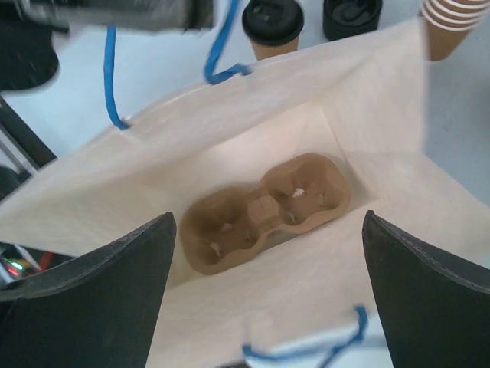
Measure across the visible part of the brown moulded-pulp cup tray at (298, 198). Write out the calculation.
True span ≈ 22.9 cm
Edges: (183, 247), (344, 178)
Apparent span = √((344 - 183)² + (247 - 178)²) = 175 px
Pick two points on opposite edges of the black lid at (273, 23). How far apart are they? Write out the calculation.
True span ≈ 8.4 cm
Edges: (243, 23), (303, 23)
Apparent span = 303 - 243 = 60 px
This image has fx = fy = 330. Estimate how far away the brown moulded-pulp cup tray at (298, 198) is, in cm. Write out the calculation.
Distance = focal length × true span / apparent span = 330 × 22.9 / 175 = 43.2 cm
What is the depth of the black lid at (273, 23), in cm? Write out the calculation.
Distance = focal length × true span / apparent span = 330 × 8.4 / 60 = 46.2 cm
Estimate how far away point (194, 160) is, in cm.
50.7
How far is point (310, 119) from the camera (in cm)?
51.7
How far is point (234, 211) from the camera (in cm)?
45.4
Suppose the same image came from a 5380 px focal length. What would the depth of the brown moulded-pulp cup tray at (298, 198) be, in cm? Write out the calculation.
Distance = focal length × true span / apparent span = 5380 × 22.9 / 175 = 704.0 cm
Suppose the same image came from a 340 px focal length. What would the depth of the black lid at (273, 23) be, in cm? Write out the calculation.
Distance = focal length × true span / apparent span = 340 × 8.4 / 60 = 47.6 cm
